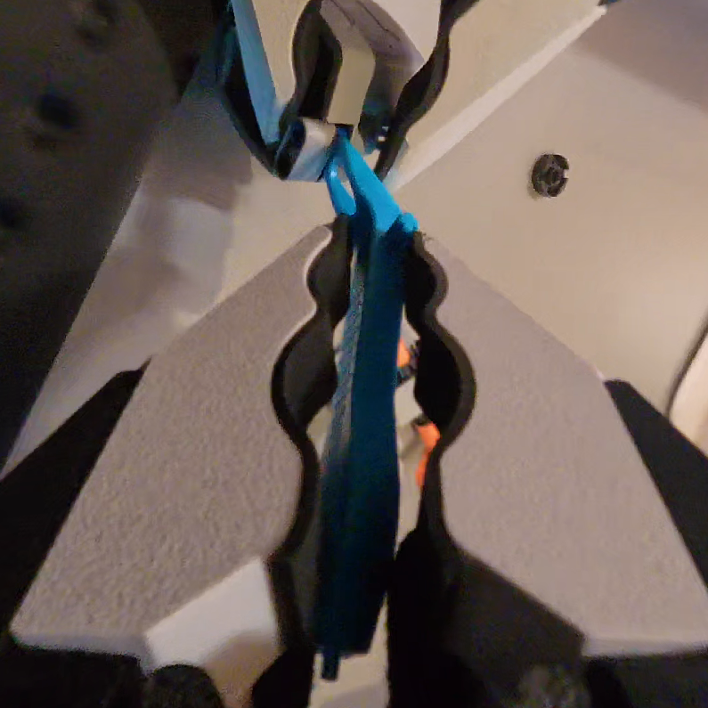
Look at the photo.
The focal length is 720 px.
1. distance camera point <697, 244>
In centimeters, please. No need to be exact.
Roughly 36cm from the viewpoint.
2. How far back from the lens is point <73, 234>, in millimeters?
145mm, roughly.
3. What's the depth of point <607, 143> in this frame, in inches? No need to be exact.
That's 11in.
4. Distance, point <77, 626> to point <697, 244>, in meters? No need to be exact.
That's roughly 0.36m.
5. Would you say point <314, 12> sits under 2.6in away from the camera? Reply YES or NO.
NO
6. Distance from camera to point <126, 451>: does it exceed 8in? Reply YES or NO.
NO
